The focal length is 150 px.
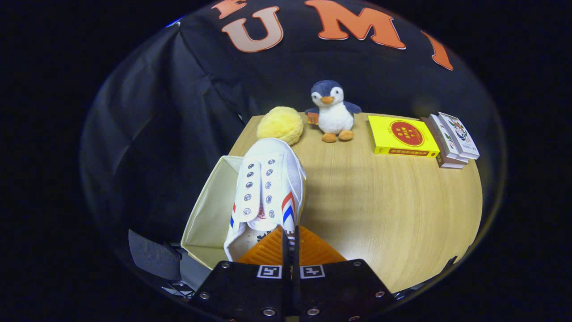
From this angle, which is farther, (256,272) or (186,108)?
(186,108)

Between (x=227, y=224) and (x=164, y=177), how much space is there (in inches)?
24.63

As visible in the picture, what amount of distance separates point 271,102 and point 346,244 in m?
0.864

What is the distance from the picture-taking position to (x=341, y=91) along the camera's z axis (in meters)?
0.368

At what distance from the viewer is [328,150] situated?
460 mm

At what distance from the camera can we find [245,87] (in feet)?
2.446

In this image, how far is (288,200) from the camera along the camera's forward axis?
0.448 ft

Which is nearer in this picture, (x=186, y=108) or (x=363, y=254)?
(x=363, y=254)

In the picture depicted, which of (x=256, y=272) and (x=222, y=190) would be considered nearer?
(x=256, y=272)

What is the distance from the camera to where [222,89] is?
0.727 m

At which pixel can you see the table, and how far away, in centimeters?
(380, 205), 31.5 centimeters

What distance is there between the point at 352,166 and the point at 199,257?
0.461 meters

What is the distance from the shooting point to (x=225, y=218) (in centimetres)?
32.4

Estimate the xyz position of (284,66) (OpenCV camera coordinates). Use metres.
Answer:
(-0.026, -0.538, 0.532)

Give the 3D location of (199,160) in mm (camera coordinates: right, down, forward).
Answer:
(-591, -49, 827)

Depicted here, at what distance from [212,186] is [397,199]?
1.503 feet

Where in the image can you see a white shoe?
(268, 188)

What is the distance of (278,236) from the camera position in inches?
4.56

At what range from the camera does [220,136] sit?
0.875 meters
